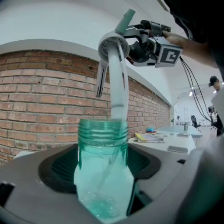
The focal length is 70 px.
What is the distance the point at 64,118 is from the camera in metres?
0.340

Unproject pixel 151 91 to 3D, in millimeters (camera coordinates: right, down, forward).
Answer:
(716, -365, 1110)

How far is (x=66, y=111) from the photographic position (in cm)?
35.0

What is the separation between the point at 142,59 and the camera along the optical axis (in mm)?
139

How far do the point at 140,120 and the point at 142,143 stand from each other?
0.354 metres

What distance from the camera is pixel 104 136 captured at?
0.208 ft

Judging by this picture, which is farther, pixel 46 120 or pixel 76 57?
pixel 76 57

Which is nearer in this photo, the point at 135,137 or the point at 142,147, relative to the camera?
the point at 142,147

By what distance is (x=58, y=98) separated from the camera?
1.049 feet

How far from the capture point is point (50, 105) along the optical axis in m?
0.291

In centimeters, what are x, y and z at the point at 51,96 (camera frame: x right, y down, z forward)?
(-35.5, -9.3, 29.5)

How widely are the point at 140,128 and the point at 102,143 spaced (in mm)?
856

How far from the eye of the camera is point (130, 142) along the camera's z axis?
57.4 centimetres

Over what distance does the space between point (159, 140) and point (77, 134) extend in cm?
70.6

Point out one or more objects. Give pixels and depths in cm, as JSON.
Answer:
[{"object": "white dip tube", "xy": [118, 87], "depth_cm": 9.6}]

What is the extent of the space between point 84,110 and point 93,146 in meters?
0.395

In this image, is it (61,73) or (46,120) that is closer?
(46,120)

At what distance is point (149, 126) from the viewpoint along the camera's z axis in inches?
38.99
